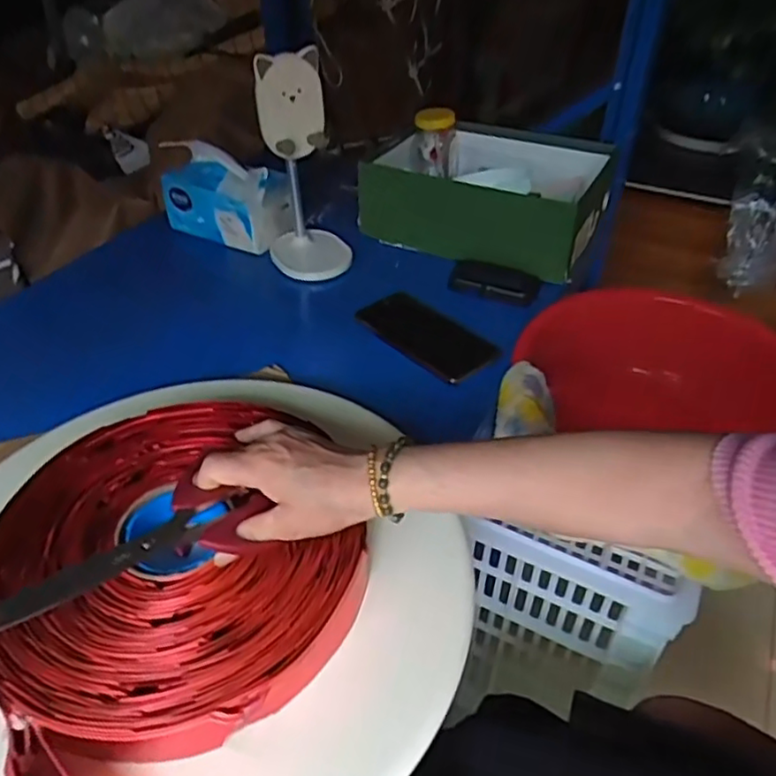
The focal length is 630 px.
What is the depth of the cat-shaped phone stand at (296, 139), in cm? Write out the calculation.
Opposite edges: (277, 54), (315, 282)
Physical size ~ 28.6 cm
Size in the image = sqrt((315 - 277)**2 + (282 - 54)**2) = 231 px
Depth = focal length * physical size / size in the image = 630 * 28.6 / 231 = 78.0 cm
